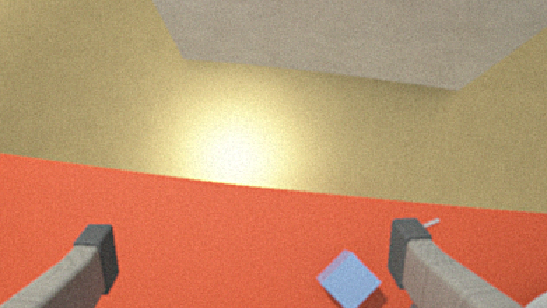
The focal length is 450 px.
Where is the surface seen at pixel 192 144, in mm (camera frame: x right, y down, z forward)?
(-202, -23, 1109)

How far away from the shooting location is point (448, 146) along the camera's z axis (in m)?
1.116

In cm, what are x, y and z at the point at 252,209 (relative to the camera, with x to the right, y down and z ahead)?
(-1.7, 4.4, 36.1)

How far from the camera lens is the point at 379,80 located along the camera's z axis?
1.138 meters

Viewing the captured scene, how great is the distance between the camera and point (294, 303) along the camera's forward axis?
0.351m

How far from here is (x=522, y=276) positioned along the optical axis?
0.354 m

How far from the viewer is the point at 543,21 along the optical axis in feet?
2.254

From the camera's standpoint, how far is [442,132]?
1.121m

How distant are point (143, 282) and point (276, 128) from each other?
2.601 ft

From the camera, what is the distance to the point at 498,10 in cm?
68.6

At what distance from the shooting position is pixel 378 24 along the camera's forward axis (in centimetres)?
82.2
